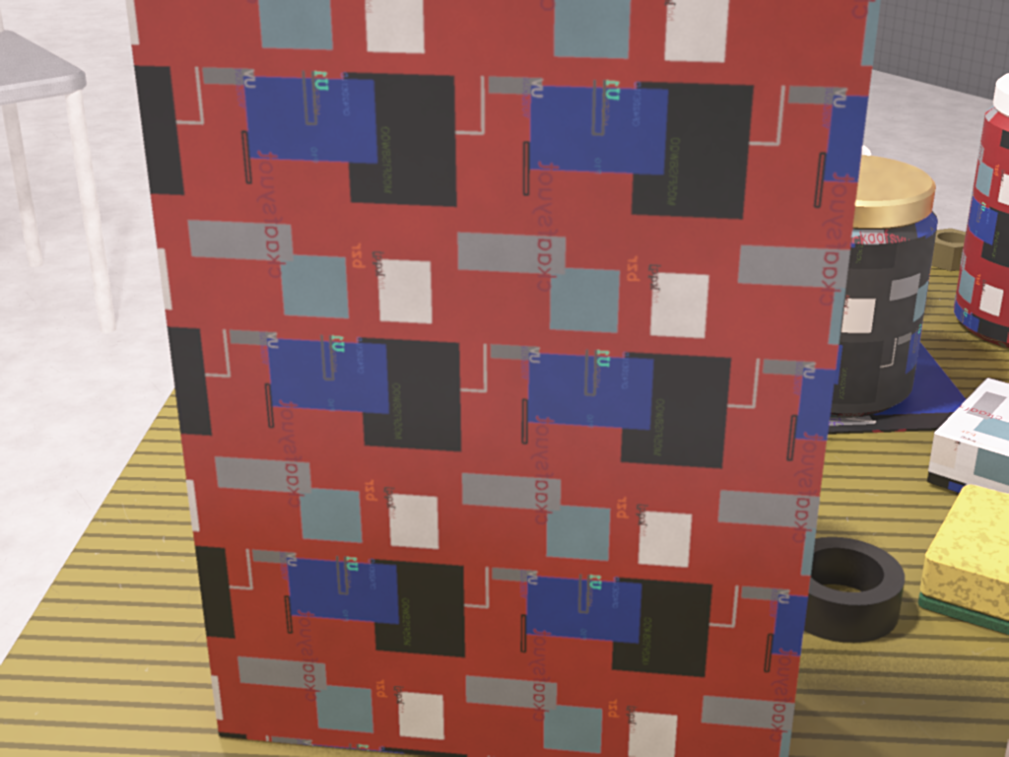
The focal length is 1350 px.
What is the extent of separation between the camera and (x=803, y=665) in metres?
0.533

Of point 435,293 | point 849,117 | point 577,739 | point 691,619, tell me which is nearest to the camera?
point 849,117

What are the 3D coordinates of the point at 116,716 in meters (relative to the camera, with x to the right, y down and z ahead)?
(-0.145, 0.127, 0.507)

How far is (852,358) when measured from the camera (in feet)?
2.256

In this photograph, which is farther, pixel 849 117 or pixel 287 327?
pixel 287 327

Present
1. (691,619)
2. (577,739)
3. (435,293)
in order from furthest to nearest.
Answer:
(577,739), (691,619), (435,293)

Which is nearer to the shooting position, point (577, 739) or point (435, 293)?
point (435, 293)

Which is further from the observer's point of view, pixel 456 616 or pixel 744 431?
pixel 456 616

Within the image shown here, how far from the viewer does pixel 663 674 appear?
1.498 ft

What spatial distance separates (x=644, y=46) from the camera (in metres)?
0.363

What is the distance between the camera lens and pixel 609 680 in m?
0.461

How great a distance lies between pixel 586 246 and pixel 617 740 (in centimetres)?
18.4

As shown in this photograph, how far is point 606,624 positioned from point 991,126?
1.465 ft

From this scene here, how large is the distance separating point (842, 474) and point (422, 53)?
0.372 metres

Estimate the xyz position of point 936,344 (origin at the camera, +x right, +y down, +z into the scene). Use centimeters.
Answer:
(25.4, -2.0, 79.4)

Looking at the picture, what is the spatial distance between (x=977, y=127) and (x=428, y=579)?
338.4cm

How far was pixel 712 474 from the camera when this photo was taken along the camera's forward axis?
0.419 meters

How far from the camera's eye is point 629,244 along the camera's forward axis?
1.275 ft

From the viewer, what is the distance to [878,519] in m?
0.626

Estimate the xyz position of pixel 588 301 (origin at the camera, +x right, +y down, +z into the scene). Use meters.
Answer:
(0.025, -0.023, 0.398)

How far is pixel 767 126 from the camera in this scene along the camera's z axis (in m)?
0.368

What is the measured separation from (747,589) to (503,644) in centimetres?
8.5

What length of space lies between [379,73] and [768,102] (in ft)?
0.350
